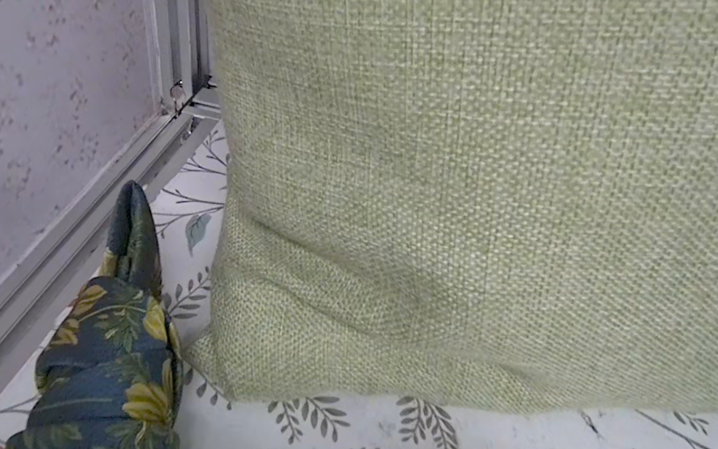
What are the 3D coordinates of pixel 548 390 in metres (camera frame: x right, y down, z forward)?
(0.067, 0.057, 0.225)

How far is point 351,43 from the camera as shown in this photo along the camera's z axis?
15.9 cm

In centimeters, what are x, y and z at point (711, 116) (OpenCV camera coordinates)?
(8.2, -2.4, 15.2)

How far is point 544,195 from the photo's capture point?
0.546 ft

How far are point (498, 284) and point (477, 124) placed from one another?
5.0 centimetres

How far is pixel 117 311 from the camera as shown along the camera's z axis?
0.203 meters

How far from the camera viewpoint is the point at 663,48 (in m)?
0.144

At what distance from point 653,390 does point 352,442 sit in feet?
0.361

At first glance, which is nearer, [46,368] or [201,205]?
[46,368]

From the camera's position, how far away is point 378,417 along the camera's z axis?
244mm

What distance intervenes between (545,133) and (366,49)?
1.98 inches

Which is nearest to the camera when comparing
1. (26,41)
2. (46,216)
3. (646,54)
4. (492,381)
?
(646,54)

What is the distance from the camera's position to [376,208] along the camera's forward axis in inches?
7.31

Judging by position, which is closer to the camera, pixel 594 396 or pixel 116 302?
pixel 116 302

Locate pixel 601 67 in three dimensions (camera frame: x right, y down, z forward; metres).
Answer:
(0.056, -0.035, 0.148)

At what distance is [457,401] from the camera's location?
23.9cm

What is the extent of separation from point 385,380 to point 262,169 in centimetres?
9.0

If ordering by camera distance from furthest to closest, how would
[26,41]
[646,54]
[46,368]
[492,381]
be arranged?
[26,41], [492,381], [46,368], [646,54]

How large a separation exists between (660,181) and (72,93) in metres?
0.344

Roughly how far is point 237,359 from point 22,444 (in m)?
0.082

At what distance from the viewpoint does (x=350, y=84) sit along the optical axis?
167 mm

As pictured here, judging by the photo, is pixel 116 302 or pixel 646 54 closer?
pixel 646 54

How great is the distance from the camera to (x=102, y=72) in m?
0.398
